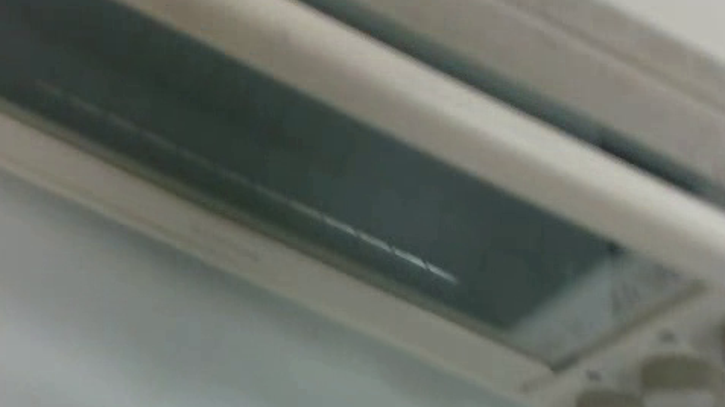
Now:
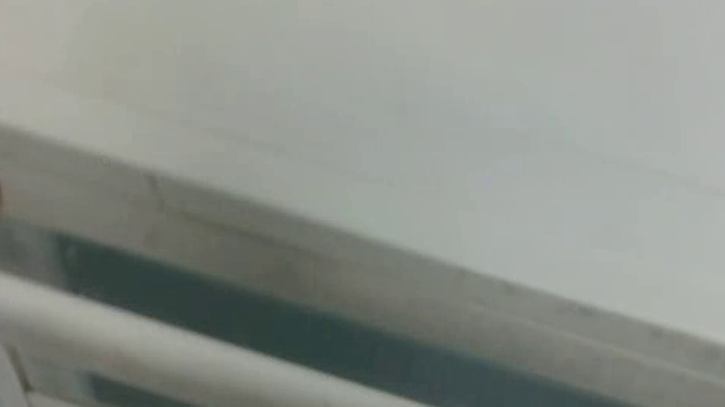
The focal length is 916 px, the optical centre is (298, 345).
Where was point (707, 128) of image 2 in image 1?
out of view
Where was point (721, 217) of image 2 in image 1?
out of view
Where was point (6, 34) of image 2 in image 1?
out of view
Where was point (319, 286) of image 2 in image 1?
out of view
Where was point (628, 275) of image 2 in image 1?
out of view
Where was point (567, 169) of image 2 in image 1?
out of view
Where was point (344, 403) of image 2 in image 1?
out of view
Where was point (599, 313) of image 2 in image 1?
out of view
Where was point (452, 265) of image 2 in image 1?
out of view
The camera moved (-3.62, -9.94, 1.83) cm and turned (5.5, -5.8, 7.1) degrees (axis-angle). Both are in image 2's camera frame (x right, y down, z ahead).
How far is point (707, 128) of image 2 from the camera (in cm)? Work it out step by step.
Match in image 1: out of view, so can't triangulate
Estimated depth ≈ 30.5 cm
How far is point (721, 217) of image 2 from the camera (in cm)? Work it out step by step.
Match in image 1: out of view, so can't triangulate
Estimated depth ≈ 29.2 cm
